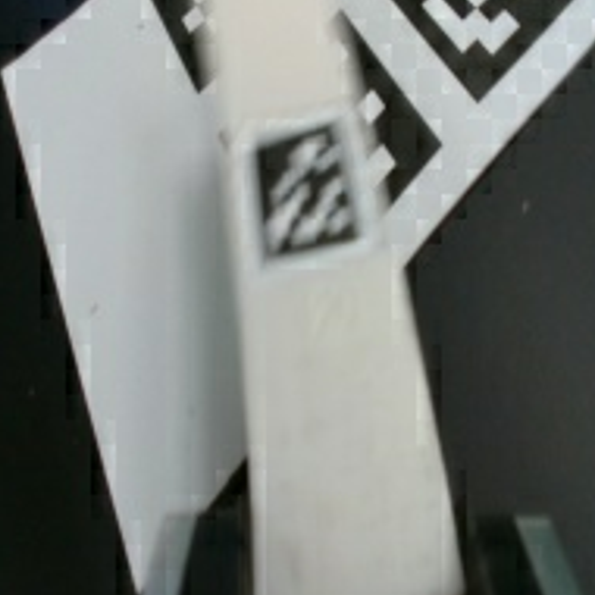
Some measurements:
Is point <57, 123> located more distant from the camera compared to point <465, 170>?
Answer: Yes
Point <205, 270>: more than 200 millimetres from the lens or not?
Answer: No
is point <577, 29> further away than 200 millimetres from cam
Answer: No
